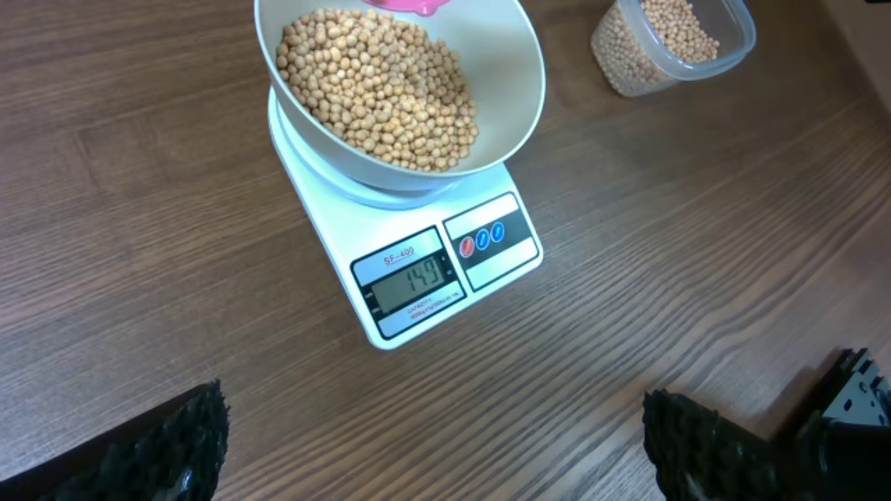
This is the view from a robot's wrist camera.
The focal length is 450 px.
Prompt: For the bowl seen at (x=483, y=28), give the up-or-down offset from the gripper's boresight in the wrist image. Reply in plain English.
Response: Move 2.9 inches up.

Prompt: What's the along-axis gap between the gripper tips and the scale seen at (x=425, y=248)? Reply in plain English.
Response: Around 8.1 inches forward.

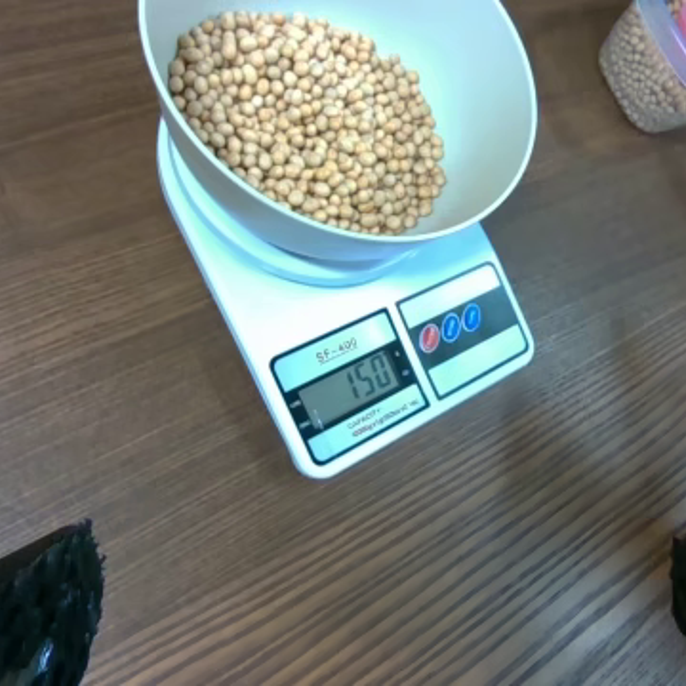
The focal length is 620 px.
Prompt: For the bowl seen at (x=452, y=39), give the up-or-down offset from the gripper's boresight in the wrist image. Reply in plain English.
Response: Move 2.9 inches up.

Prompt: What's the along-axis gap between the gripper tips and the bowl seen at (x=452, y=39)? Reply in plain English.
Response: Around 10.6 inches forward.

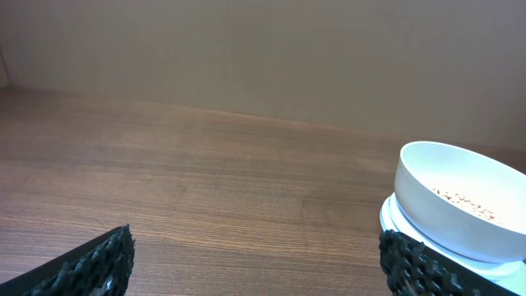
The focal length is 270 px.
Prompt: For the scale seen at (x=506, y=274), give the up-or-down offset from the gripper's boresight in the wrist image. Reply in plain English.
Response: Move 6.4 inches down.

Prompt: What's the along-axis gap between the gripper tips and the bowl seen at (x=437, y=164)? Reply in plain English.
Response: Around 10.0 inches forward.

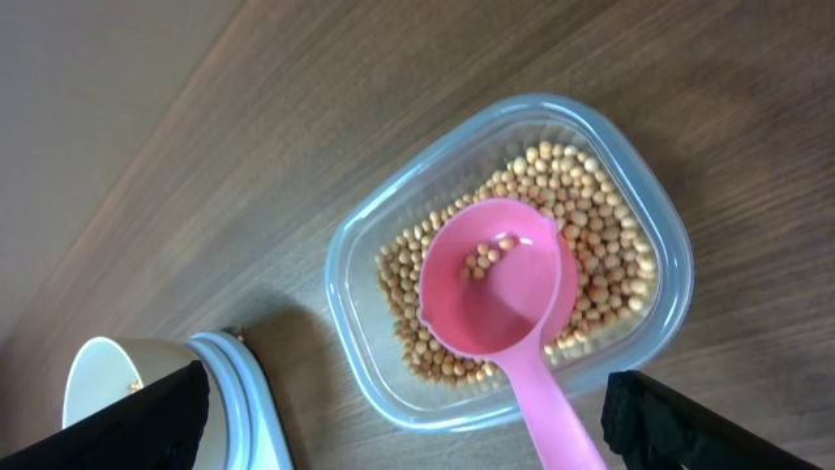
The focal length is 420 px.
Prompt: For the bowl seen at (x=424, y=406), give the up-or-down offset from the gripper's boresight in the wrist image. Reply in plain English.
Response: Move 3.5 inches down.

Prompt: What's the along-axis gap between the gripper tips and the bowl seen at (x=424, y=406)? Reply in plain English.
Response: Around 3.1 inches forward.

